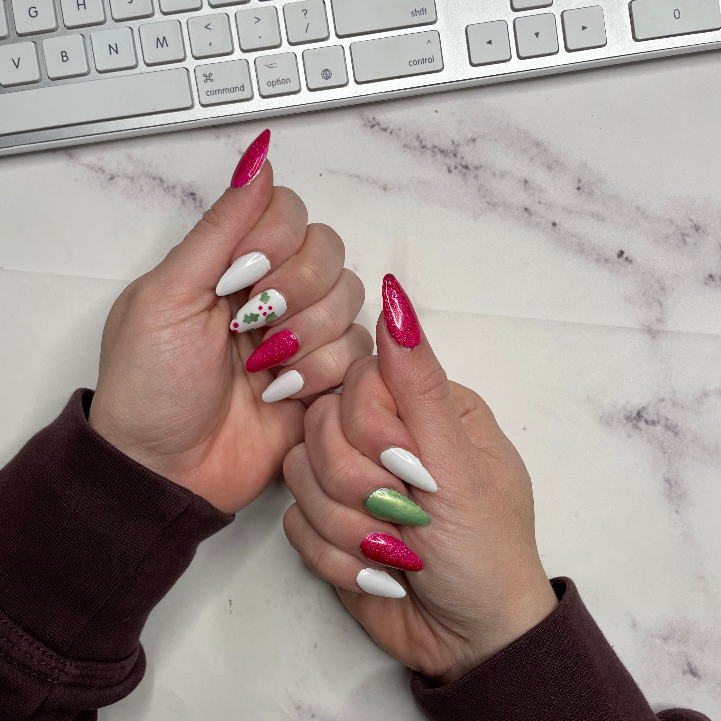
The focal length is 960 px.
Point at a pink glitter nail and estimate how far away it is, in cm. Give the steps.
Pixel: (399, 314)
Opposite edges: (386, 275), (411, 347)
Size in the image = √((411 − 386)² + (347 − 275)²) = 76 px
Real size ≈ 2.6 cm
Depth = focal length × real size ÷ size in the image = 960 × 2.6 ÷ 76 = 32.8 cm
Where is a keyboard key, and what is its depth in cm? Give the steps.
Pixel: (396, 56)
Opposite edges: (353, 63), (440, 50)
Size in the image = √((440 − 353)² + (63 − 50)²) = 88 px
Real size ≈ 3.5 cm
Depth = focal length × real size ÷ size in the image = 960 × 3.5 ÷ 88 = 38.2 cm
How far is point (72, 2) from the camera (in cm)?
37.1
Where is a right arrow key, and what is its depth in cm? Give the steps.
Pixel: (583, 28)
Opposite edges: (565, 44), (603, 11)
Size in the image = √((603 − 565)² + (44 − 11)²) = 50 px
Real size ≈ 2.0 cm
Depth = focal length × real size ÷ size in the image = 960 × 2.0 ÷ 50 = 38.4 cm
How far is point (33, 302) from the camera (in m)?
0.397
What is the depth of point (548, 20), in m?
0.378
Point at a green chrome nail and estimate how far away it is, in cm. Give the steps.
Pixel: (395, 507)
Opposite edges: (365, 497), (430, 520)
Size in the image = √((430 − 365)² + (520 − 497)²) = 69 px
Real size ≈ 2.3 cm
Depth = focal length × real size ÷ size in the image = 960 × 2.3 ÷ 69 = 32.0 cm
